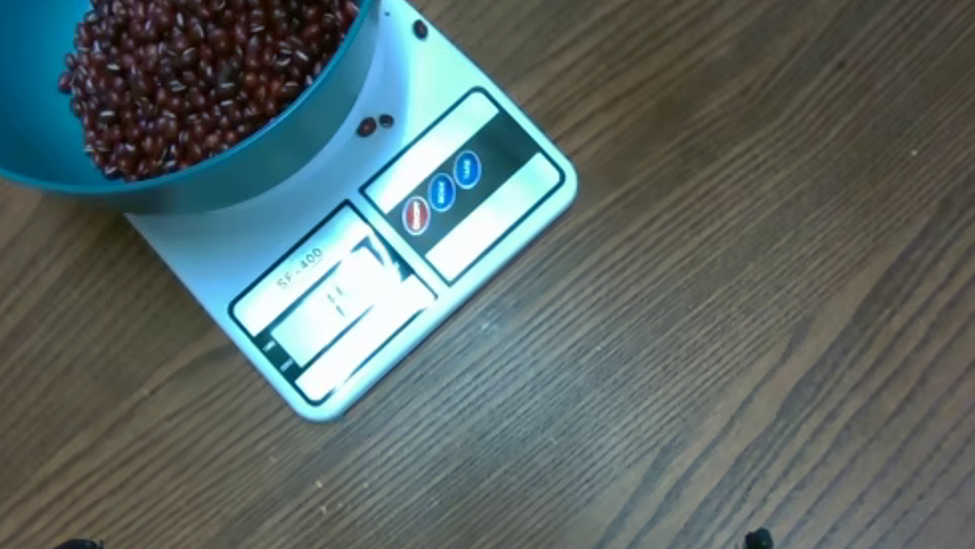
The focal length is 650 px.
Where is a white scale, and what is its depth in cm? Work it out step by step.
Location: (333, 267)
Edge pixels: (221, 327), (494, 84)
Apparent size = sqrt((494 - 221)**2 + (327 - 84)**2) = 365 px
Real size ~ 15.2 cm
Distance from the camera = focal length * real size / apparent size = 650 * 15.2 / 365 = 27.1 cm
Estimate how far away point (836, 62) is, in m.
0.281
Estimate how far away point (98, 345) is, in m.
0.289
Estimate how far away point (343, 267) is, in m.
0.265
